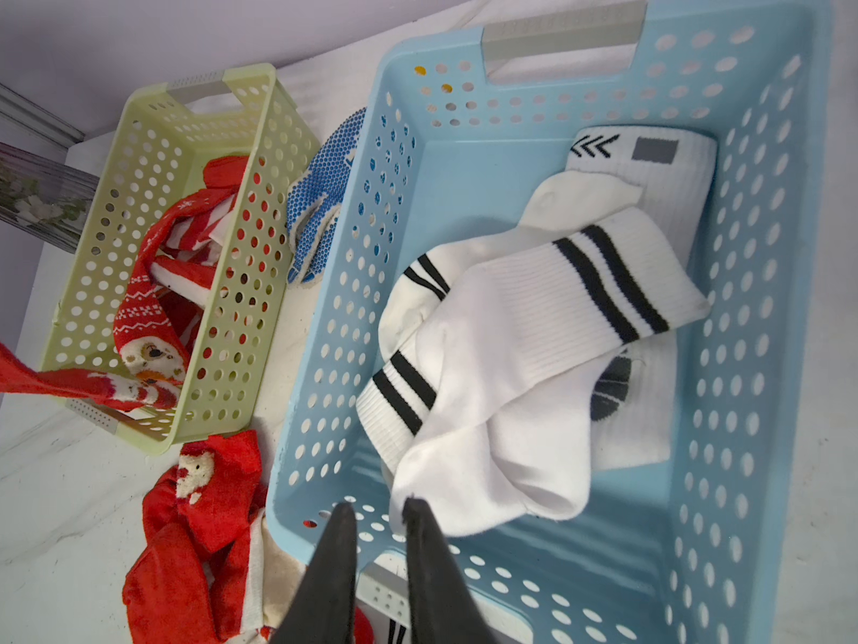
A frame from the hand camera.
the blue basket at (738, 503) depth (millimetres) = 141
jaw tip to the white black-striped socks at (526, 344) distance (millimetres) = 133
the green basket at (158, 105) in-plane gripper correction (millimetres; use signs: + is right and down) = (-229, -101)
left/right shift for the blue basket at (738, 503) (millimetres; use signs: + is right) = +141
